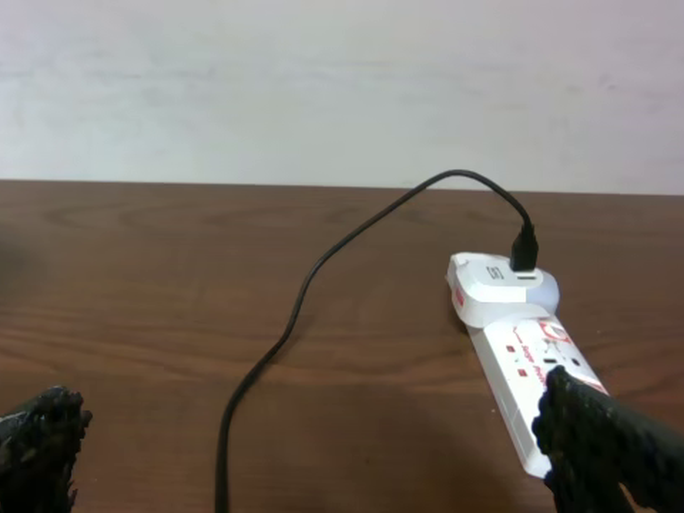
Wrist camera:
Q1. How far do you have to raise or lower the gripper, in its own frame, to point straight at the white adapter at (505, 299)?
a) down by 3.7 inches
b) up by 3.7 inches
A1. a) down by 3.7 inches

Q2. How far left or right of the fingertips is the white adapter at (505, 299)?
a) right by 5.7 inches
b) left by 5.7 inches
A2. a) right by 5.7 inches

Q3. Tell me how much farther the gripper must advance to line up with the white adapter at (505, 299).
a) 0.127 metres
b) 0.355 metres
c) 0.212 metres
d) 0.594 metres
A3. c) 0.212 metres

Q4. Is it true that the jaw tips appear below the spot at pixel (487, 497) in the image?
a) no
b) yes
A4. a) no

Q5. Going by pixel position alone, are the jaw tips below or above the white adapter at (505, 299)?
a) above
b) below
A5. b) below

